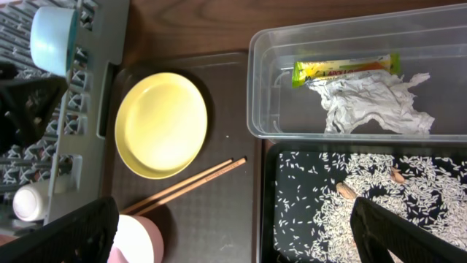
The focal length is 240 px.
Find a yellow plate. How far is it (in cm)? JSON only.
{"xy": [161, 123], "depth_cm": 42.7}
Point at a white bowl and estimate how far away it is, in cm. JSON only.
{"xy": [55, 19], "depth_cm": 35.8}
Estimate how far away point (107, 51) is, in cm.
45.3
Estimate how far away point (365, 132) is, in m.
0.317
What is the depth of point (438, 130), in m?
0.298
